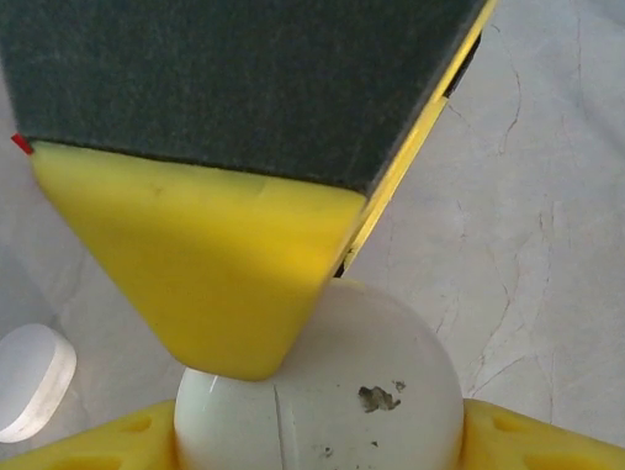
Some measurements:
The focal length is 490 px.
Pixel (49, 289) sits 30.4 centimetres from the camera.
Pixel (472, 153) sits 29.9 centimetres from the camera.
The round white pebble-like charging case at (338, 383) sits 7.1 centimetres from the camera.
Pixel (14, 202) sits 35.6 centimetres from the camera.
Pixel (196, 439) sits 7.3 centimetres from the camera.
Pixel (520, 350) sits 22.7 centimetres from the camera.
